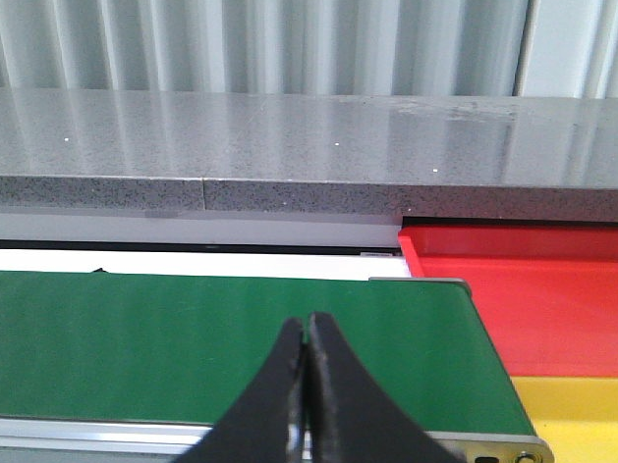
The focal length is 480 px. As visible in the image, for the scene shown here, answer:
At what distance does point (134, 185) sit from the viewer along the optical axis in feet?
1.755

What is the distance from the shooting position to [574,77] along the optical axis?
3.155 feet

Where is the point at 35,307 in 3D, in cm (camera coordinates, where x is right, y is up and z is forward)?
(-19.3, -5.4, 34.5)

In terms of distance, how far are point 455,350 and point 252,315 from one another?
136mm

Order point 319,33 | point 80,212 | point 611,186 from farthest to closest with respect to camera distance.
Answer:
point 319,33
point 80,212
point 611,186

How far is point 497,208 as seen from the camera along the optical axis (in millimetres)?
524

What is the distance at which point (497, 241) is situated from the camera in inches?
21.71

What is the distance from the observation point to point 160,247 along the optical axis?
0.584 m

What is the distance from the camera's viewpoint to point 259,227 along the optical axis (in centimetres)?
57.3

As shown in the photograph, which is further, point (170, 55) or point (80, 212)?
point (170, 55)

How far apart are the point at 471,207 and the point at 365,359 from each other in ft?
0.941

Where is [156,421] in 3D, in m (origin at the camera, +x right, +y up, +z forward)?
(-0.079, -0.098, 0.254)

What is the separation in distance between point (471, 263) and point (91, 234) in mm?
445

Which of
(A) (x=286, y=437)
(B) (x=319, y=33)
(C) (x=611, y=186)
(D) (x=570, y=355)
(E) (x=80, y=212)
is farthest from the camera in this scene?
(B) (x=319, y=33)

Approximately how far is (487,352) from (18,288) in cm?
33.7

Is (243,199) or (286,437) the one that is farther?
(243,199)

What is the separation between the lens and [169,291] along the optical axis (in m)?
0.363

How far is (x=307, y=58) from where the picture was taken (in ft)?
3.162

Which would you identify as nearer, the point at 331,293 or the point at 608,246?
the point at 331,293

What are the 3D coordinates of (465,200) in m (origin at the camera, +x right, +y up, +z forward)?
(0.168, 0.033, 0.522)

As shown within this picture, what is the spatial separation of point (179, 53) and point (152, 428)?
0.862 m

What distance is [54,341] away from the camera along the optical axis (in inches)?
12.25

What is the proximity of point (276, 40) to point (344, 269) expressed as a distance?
0.585 meters
